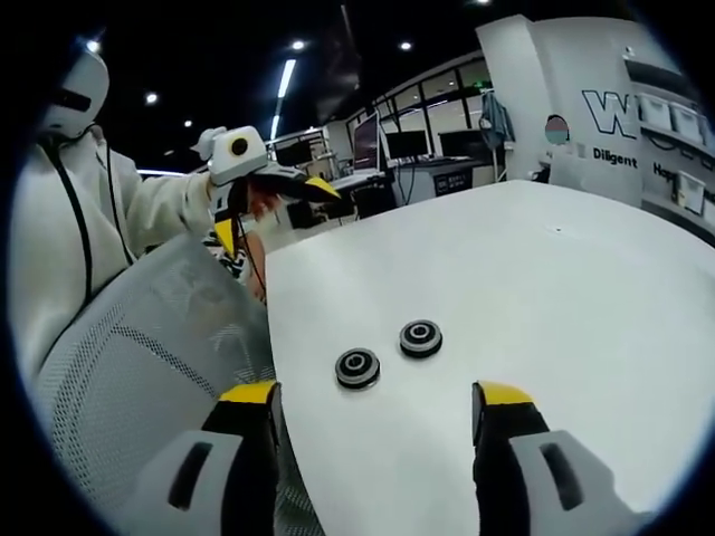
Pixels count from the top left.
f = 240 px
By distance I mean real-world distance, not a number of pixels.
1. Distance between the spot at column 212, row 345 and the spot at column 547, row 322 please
around 0.380 metres
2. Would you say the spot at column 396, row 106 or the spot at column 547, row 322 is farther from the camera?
the spot at column 396, row 106
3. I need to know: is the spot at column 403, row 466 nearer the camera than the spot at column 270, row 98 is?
yes
